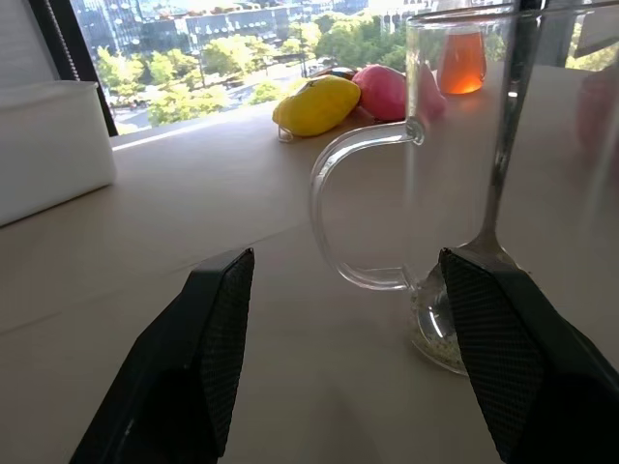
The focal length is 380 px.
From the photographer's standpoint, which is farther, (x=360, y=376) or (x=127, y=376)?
(x=360, y=376)

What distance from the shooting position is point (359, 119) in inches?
18.28

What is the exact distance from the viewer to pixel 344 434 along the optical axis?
110 mm

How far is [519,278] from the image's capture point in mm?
74

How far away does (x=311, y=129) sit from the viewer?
0.422m

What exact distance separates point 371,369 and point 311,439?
3.2 centimetres

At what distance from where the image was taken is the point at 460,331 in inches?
3.60

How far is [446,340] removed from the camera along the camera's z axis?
13.0 cm

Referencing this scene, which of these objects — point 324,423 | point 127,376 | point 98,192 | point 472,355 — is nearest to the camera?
point 127,376

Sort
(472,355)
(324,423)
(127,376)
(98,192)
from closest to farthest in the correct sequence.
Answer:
(127,376), (472,355), (324,423), (98,192)

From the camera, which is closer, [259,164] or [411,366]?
[411,366]

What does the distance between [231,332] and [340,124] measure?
1.335 feet

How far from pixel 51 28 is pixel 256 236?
624 millimetres

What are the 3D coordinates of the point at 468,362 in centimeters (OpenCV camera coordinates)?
(3.4, 2.8, 8.4)

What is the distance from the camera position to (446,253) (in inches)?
4.35

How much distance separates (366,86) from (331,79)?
4.3cm

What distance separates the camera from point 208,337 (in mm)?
64

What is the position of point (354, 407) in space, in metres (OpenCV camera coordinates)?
(0.013, 0.053, 0.119)

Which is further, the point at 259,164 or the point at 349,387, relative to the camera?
the point at 259,164

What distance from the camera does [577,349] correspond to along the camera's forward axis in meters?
0.061

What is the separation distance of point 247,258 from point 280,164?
10.67 inches

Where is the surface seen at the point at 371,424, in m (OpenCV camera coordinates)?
(0.017, 0.055, 0.111)
